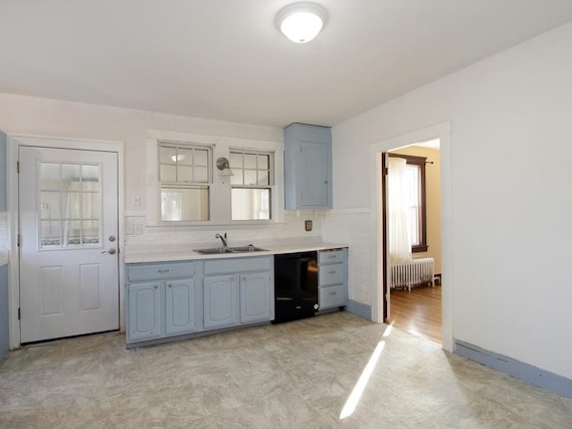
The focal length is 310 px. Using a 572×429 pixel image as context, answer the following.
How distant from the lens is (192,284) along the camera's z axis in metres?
3.18

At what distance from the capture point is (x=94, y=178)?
3317 mm

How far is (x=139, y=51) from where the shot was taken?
2.28 m

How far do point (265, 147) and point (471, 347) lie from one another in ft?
10.4

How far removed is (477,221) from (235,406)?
241 centimetres

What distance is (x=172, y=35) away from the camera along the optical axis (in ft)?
6.89

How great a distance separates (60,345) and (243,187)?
2.66 metres

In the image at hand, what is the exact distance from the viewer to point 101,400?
2113mm

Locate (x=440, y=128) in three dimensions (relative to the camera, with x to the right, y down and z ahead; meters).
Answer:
(1.44, -0.81, 2.95)

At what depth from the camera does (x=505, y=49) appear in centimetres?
247

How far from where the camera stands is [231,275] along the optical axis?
3388 millimetres

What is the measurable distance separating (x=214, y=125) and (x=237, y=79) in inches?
47.1

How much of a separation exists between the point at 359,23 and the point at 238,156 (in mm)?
2434

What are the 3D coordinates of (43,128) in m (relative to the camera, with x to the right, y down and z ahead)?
(-2.51, -0.90, 3.08)

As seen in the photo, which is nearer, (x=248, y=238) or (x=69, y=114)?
(x=69, y=114)

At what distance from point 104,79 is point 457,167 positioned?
129 inches

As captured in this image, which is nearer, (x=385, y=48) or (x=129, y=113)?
(x=385, y=48)

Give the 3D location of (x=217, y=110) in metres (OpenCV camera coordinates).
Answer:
(-0.80, -1.22, 3.56)

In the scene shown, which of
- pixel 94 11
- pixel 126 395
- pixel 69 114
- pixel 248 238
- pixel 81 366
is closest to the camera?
pixel 94 11

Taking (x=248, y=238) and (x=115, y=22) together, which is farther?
(x=248, y=238)

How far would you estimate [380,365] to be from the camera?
2.66m

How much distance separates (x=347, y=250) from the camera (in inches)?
162

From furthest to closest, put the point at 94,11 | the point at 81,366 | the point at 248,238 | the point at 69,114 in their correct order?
the point at 248,238 → the point at 69,114 → the point at 81,366 → the point at 94,11
